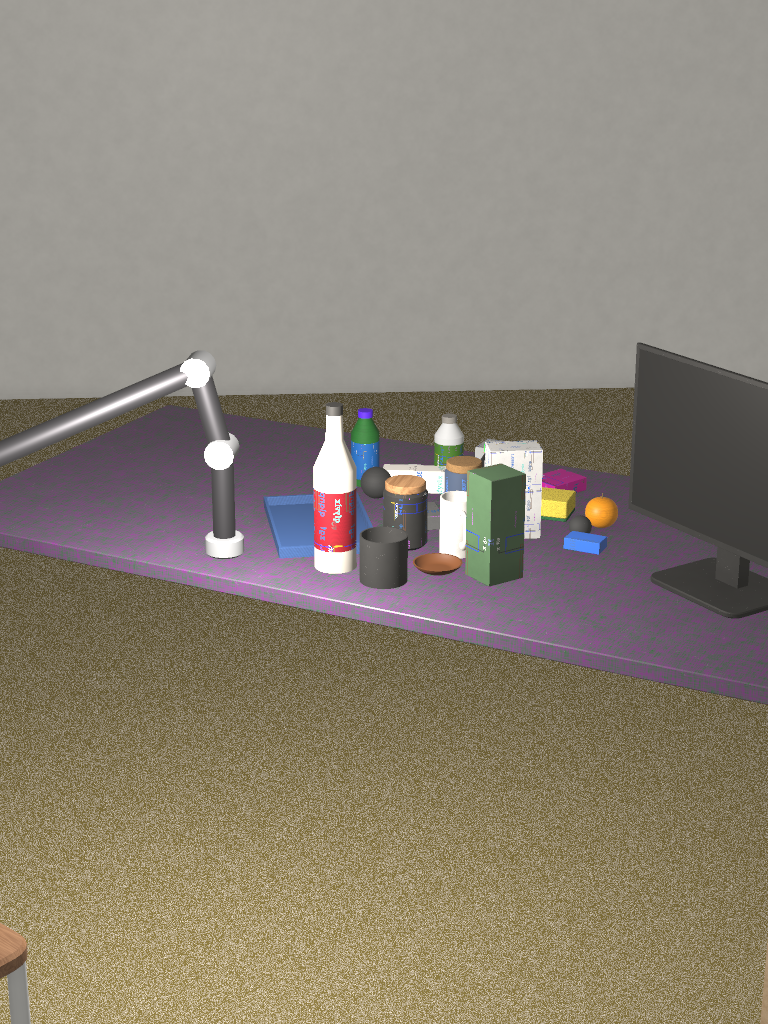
1. Please tell me the depth of the jar at [407, 507] as seen from the camera. Measure in meters.
Approximately 3.22 m
2. Distance of the jar at [407, 507] relative to the bottle at [448, 440] in meters?
Approximately 0.40 m
3. The surface at [403, 456] nearer to the lens than the mug at [383, 557]? Yes or no?
No
4. What's the distance from my viewpoint to the ball at [580, 524] in meters?
Approximately 3.29 m
5. In this picture, how far from the camera is the bottle at [448, 440] in meters?
Approximately 3.58 m
